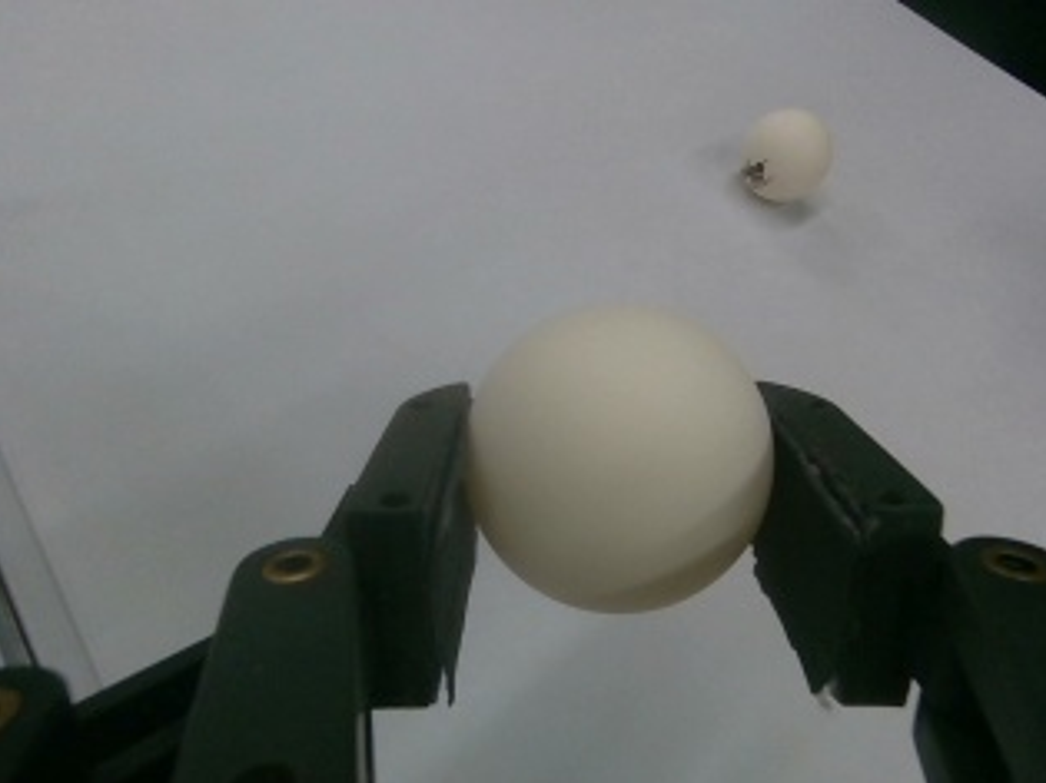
Prompt: Tell me if the white ball at column 622, row 456 would slide into a 20 mm opening without touching the sides.
Response: Nope.

Prompt: Range to the white ball at column 622, row 456? Report lengths in millimetres. Leave out the unit.
Response: 70

